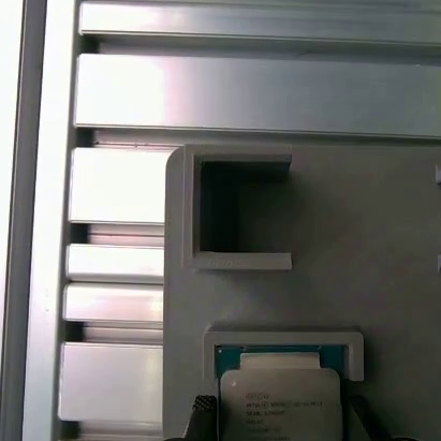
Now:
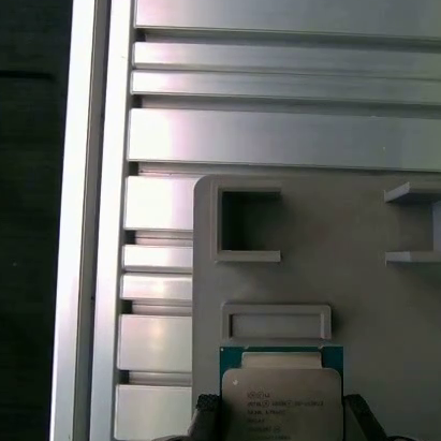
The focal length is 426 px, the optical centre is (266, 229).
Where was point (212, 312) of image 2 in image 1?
[192, 340]
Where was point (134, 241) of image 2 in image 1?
[85, 239]
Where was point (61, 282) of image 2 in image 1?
out of view
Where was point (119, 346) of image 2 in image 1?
[61, 385]
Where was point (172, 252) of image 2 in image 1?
[136, 255]
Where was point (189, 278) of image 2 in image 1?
[159, 291]
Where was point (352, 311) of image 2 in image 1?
[391, 339]
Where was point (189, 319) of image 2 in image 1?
[159, 349]
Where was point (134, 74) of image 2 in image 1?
[85, 7]
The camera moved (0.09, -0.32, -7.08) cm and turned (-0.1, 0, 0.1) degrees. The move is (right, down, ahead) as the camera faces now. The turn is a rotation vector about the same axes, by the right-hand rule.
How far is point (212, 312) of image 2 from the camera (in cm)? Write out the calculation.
Same point in image 1: (192, 340)
Lens distortion: small
With the camera's turn undone = (192, 340) rotated by (0.1, 0, -0.1) degrees = (192, 339)
Disparity in y = 339 − 312 = 27 px
Pixels from centre = 339 − 229 = 110 px
Depth = (focal length × move down − pixels from centre × move ahead) / disparity = (426 × (-0.32) − 110 × (-7.08)) / 27 = (-136.32 − (-778.8)) / 27 = 642.48 / 27 = 23.8 cm
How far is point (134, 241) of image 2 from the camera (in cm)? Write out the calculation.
Same point in image 1: (85, 239)
Lens distortion: small
With the camera's turn undone = (85, 239) rotated by (0.1, 0, -0.1) degrees = (85, 239)
Disparity in x = 85 − 134 = -49 px
Pixels from centre = 85 − 266 = -181 px
Depth = (focal length × move right − pixels from centre × move ahead) / disparity = (426 × 0.09 − (-181) × (-7.08)) / (-49) = (38.34 − 1281.48) / (-49) = -1243.14 / (-49) = 25.4 cm
